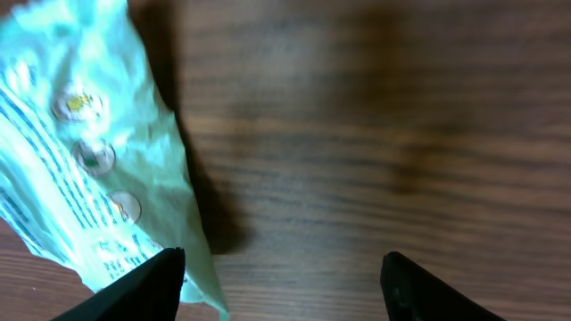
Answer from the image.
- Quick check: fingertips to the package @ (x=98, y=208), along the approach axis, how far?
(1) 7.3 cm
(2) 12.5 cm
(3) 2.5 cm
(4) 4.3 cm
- (3) 2.5 cm
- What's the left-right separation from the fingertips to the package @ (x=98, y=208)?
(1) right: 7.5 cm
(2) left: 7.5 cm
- (2) left: 7.5 cm
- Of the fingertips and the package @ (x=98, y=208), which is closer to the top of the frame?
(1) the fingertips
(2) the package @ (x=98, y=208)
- (2) the package @ (x=98, y=208)
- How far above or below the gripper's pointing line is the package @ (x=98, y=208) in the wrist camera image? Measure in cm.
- up: 0.5 cm
